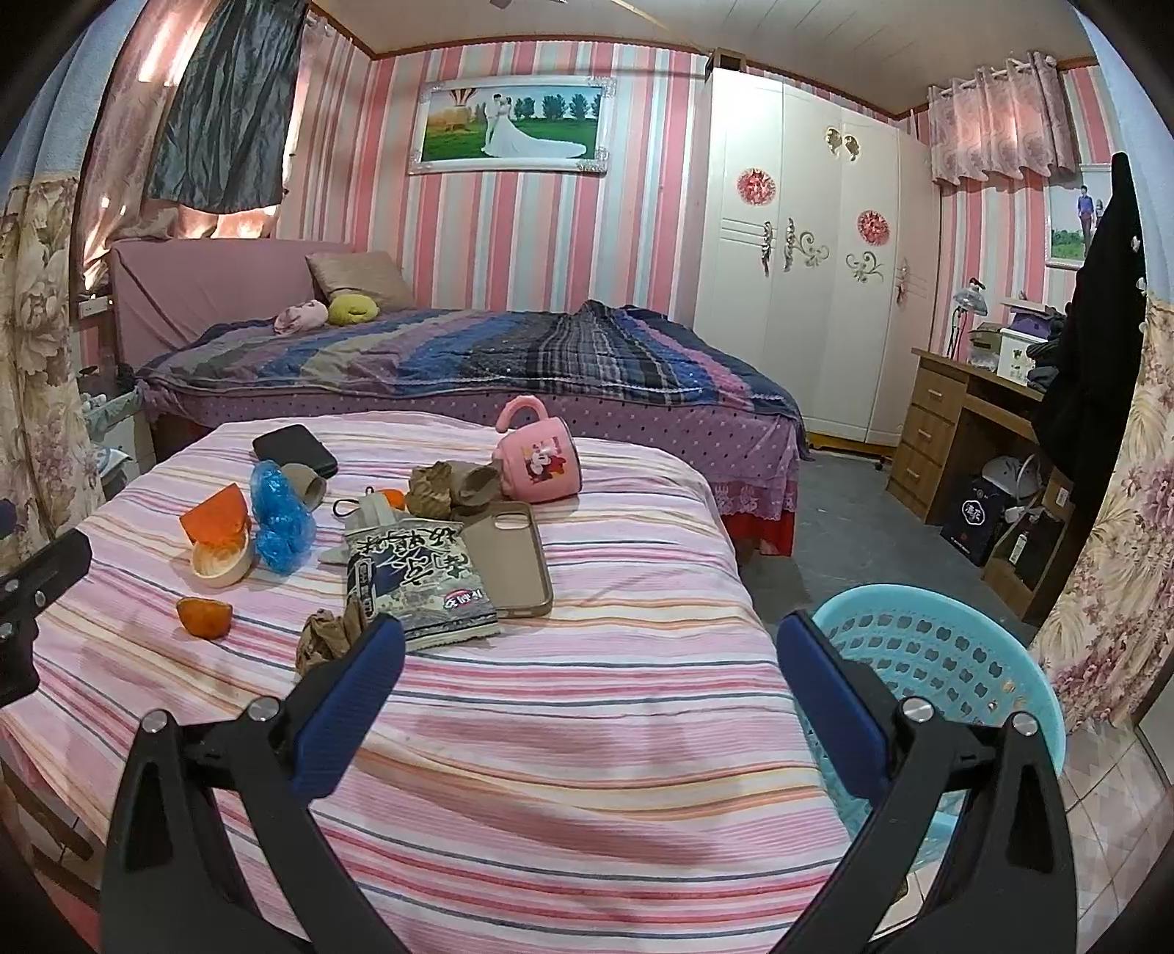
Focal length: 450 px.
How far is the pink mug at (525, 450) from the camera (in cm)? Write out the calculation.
Physical span ≈ 7.4 cm
Edges: (494, 459), (571, 438)
Span in pixels = √((571 − 494)² + (459 − 438)²) = 80 px
Depth = focal length × physical span / span in pixels = 450 × 7.4 / 80 = 41.6 cm
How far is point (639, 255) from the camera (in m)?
2.636
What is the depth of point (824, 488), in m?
1.893
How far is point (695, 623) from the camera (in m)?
0.296
